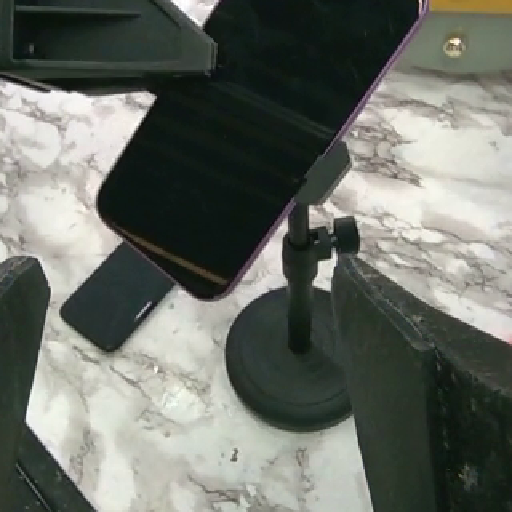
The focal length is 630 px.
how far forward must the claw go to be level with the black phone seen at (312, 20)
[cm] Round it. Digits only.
12
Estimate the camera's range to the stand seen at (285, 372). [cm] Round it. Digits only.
46
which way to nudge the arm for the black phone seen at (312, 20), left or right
right
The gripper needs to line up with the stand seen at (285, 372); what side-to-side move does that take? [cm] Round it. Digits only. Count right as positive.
6
